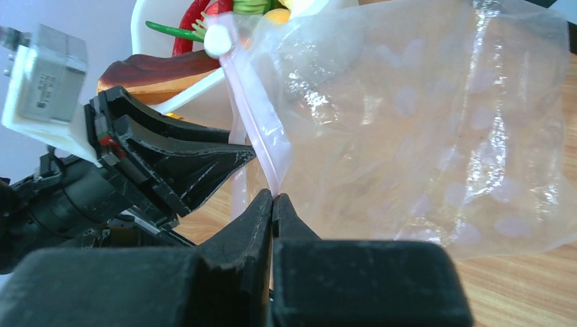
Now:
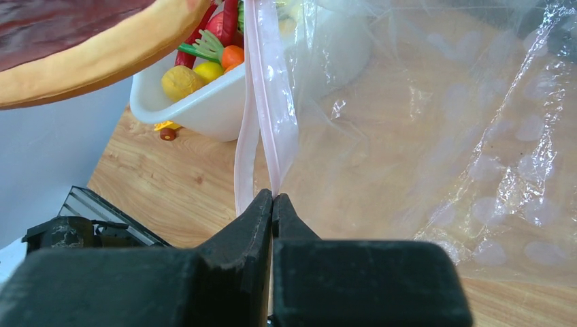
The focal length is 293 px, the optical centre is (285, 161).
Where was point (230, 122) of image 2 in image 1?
[229, 113]
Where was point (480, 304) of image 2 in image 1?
[467, 275]
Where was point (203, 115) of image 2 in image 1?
[203, 107]
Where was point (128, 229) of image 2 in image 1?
[135, 221]
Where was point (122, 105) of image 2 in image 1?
hidden
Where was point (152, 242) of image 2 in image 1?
[158, 230]
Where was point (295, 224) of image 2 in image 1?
on the gripper
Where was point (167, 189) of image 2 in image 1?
hidden
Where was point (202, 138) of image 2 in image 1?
hidden
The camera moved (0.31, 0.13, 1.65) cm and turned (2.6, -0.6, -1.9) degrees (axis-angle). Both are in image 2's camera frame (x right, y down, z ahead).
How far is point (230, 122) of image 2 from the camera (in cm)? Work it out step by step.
Match in image 1: (229, 113)
Lens distortion: small
Without the rotation = (229, 113) rotated by (-2.6, 0.6, 1.9) degrees = (234, 125)
Shift in x = 234 - 230 = 4 px, too small to triangulate
Depth by eye: about 40.5 cm
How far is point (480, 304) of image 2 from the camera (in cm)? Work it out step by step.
Match in image 1: (467, 275)
Lens distortion: small
Without the rotation = (467, 275) rotated by (-2.6, 0.6, 1.9) degrees = (471, 298)
Shift in x = 471 - 480 = -9 px, too small to triangulate
Depth by eye: about 26.4 cm
